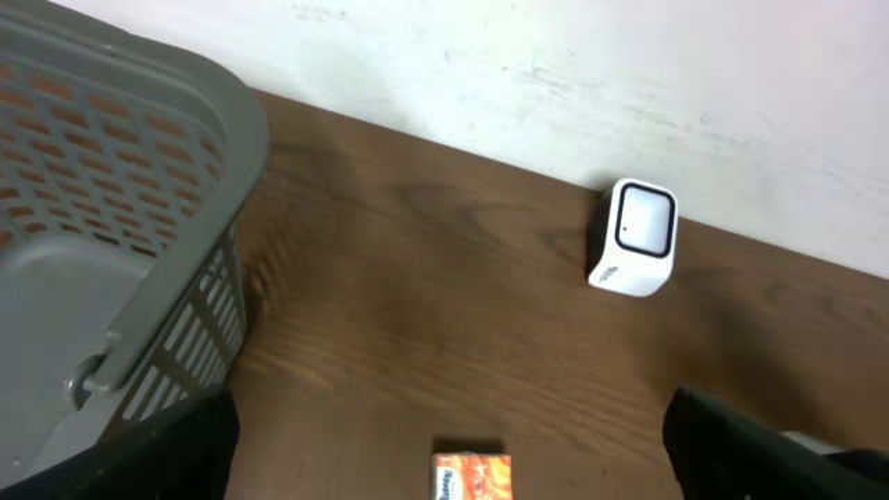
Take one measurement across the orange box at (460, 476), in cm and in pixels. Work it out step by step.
Physical span ≈ 7.1 cm
Edge pixels: (434, 476), (510, 476)
Span in the image = 510 - 434 = 76 px
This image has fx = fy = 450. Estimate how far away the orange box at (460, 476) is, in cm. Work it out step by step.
Depth = focal length · physical span / span in the image = 450 · 7.1 / 76 = 42.0 cm
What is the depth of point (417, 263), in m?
0.532
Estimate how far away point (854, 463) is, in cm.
26.2
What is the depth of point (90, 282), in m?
0.434
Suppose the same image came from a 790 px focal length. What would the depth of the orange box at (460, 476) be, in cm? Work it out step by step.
Depth = focal length · physical span / span in the image = 790 · 7.1 / 76 = 73.8 cm
